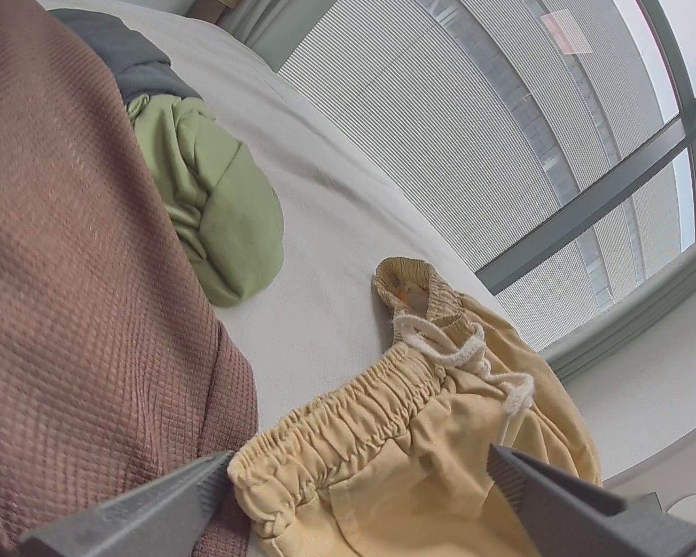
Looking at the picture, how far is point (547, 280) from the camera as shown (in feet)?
4.360

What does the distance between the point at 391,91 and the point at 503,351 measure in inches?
41.83

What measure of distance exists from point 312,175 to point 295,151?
1.64 inches

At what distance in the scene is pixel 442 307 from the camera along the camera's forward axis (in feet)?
0.609

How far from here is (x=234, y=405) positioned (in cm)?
9.6

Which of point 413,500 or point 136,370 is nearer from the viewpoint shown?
point 136,370

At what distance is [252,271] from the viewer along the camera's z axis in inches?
5.40

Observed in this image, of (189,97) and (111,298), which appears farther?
(189,97)

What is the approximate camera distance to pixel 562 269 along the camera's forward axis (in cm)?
128.4

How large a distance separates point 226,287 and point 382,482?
113 millimetres

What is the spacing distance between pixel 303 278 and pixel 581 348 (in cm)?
203.0

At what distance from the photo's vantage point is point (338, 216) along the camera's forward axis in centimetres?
31.8

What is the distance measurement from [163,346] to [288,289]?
0.315 feet

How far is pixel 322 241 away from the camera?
254 millimetres

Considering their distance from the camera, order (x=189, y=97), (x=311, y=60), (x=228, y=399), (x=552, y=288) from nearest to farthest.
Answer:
(x=228, y=399) < (x=189, y=97) < (x=311, y=60) < (x=552, y=288)

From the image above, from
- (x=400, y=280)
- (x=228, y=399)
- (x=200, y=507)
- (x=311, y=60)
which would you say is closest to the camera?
(x=200, y=507)

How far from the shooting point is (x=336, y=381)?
0.519 ft

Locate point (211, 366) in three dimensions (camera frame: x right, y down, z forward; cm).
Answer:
(-5.4, 3.3, 9.8)

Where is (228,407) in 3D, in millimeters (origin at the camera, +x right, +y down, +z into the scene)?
(-46, 48, 93)

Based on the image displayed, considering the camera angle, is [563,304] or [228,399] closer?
[228,399]

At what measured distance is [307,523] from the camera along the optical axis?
77mm

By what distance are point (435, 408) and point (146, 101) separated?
199 mm

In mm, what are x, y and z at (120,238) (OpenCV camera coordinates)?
(-85, -17, 87)
